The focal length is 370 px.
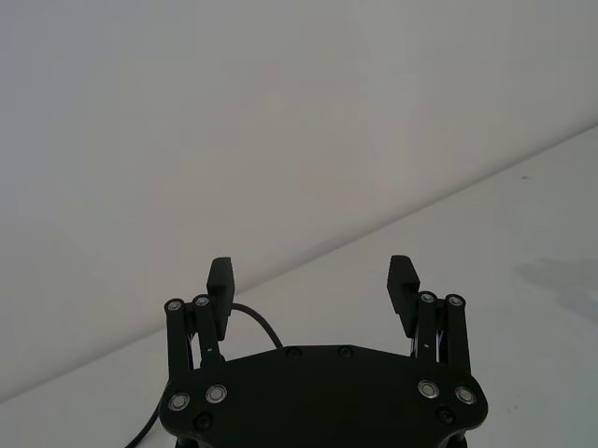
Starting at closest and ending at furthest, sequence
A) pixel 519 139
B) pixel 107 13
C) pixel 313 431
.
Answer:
pixel 313 431
pixel 107 13
pixel 519 139

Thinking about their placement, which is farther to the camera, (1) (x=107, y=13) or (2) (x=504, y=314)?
(2) (x=504, y=314)

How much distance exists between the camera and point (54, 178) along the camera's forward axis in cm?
28.4

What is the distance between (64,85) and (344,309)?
12.24 inches

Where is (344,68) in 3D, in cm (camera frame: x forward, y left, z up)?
(39.3, -5.0, 16.9)

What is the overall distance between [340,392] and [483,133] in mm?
562

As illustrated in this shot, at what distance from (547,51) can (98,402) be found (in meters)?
0.712

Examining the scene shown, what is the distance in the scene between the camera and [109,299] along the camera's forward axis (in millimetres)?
349

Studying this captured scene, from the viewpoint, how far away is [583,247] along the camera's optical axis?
15.34 inches

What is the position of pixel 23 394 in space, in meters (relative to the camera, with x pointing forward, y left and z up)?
(0.348, 0.262, -0.161)

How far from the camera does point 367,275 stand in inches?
16.50

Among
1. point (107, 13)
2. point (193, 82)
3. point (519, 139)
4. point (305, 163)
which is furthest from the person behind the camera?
point (519, 139)

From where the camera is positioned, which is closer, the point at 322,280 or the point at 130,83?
the point at 130,83

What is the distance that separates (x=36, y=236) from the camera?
11.62 inches

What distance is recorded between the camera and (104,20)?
0.267 metres

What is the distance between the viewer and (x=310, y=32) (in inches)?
14.13

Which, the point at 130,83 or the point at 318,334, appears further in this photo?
the point at 318,334

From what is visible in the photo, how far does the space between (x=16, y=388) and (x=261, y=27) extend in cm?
40.7

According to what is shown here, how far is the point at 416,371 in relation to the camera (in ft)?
0.344

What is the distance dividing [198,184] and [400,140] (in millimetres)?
266

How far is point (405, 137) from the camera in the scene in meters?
0.475

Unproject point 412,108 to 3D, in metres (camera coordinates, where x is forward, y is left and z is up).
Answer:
(0.466, -0.146, 0.149)

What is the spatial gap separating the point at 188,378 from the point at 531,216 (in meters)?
0.484
